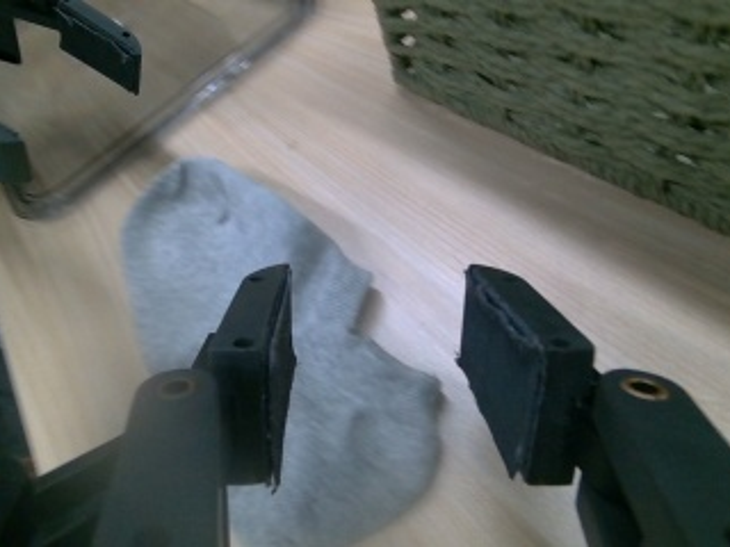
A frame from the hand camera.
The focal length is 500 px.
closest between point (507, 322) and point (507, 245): point (507, 322)
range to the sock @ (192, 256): 19.7 cm
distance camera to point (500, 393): 8.5 cm
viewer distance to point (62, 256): 22.3 cm
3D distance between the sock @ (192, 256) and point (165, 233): 2.1 cm
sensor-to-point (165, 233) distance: 20.7 cm
